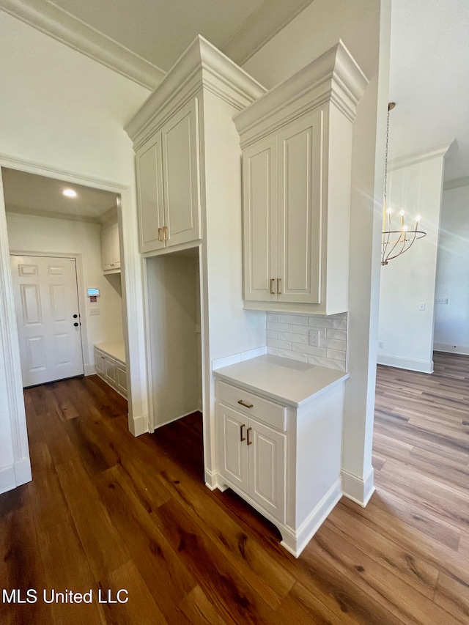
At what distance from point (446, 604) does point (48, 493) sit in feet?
8.08

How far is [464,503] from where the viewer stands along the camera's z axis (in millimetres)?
1683

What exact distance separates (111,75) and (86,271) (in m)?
2.80

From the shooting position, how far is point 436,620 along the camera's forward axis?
109 cm

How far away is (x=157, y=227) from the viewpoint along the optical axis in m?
2.12

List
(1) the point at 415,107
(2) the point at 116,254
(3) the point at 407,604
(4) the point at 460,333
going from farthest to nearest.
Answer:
(4) the point at 460,333 → (2) the point at 116,254 → (1) the point at 415,107 → (3) the point at 407,604

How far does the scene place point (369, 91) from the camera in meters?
1.48

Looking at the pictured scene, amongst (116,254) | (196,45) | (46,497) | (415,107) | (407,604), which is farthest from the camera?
(116,254)

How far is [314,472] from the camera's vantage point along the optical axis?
1.46 metres

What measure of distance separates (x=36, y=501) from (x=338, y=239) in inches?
108

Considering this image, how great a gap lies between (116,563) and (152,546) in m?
0.19

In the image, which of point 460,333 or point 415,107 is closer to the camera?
point 415,107

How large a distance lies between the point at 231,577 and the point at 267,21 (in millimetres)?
3661

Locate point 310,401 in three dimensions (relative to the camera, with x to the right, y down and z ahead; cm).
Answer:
(42, 49, 135)

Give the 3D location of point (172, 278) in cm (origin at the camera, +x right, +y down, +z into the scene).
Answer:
(-67, -37, 266)

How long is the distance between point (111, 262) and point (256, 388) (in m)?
3.41

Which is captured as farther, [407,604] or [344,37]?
[344,37]

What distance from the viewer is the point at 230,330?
1846 millimetres

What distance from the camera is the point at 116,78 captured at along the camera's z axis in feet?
7.30

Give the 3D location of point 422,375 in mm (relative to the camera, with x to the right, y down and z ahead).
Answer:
(2952, 990, 3869)

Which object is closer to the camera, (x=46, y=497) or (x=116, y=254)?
(x=46, y=497)

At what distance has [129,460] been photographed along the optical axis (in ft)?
7.11

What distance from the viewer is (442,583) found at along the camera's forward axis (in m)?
1.23
